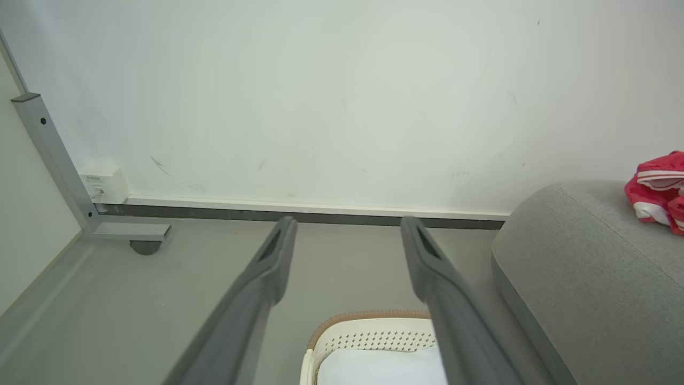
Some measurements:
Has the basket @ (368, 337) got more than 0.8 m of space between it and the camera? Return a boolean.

false

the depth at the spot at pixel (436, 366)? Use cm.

approx. 45.7 cm

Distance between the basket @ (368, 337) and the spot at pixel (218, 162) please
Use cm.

approx. 56.4 cm

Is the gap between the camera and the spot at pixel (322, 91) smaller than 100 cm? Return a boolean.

true

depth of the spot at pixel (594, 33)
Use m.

approx. 0.570 m

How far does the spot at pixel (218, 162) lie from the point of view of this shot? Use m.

approx. 0.692 m

